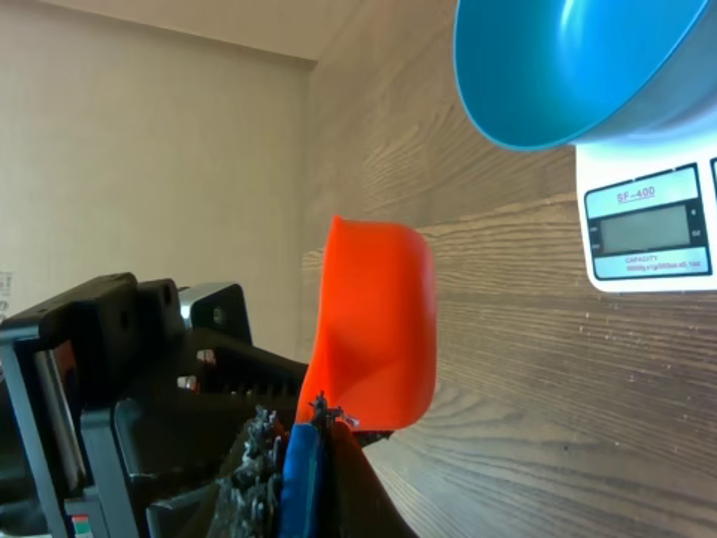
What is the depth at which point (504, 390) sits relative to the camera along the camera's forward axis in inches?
16.02

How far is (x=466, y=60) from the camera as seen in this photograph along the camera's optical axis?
30.4 centimetres

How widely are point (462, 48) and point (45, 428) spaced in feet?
0.969

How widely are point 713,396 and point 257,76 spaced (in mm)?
889

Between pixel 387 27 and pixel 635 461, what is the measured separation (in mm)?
568

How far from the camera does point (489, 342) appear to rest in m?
0.428

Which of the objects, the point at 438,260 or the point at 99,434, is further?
the point at 438,260

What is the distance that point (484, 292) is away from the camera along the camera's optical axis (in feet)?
1.435

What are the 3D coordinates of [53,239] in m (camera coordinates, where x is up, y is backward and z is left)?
(0.051, -0.794, 0.532)

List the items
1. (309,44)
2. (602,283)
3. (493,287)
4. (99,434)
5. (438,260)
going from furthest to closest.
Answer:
(309,44) → (438,260) → (493,287) → (602,283) → (99,434)

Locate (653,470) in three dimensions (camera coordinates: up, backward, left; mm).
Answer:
(-114, -290, -166)

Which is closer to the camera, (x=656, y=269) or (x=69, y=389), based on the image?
(x=69, y=389)

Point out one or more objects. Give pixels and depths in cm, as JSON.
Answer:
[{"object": "bowl", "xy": [568, 67], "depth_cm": 30.4}]

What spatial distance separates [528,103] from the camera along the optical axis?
29.3 cm

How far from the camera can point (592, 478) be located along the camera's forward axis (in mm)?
327

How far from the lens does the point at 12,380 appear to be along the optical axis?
11.6 cm

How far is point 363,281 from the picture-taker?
0.413 feet

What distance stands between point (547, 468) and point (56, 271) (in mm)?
803
